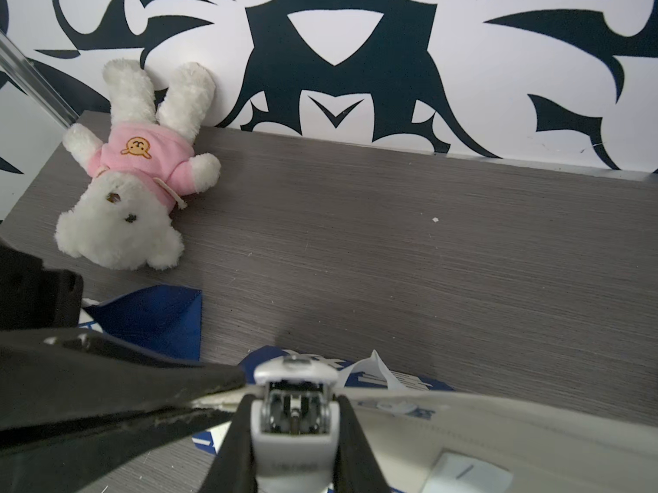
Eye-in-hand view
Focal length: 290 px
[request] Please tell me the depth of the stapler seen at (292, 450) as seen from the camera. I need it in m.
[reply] 0.069 m.
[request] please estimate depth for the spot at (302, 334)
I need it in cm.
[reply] 36.1 cm.
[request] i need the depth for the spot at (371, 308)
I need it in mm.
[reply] 370 mm.
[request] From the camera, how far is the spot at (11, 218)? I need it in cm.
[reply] 47.0 cm.
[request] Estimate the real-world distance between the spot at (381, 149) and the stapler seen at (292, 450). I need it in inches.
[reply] 18.1 in.
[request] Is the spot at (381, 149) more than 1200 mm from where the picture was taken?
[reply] Nope.
